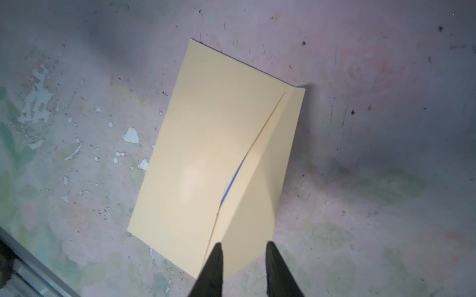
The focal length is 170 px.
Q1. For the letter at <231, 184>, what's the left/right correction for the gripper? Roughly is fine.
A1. 8 mm to the left

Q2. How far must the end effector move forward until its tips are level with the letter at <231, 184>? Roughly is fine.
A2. Approx. 71 mm

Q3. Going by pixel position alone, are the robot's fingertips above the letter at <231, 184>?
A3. No

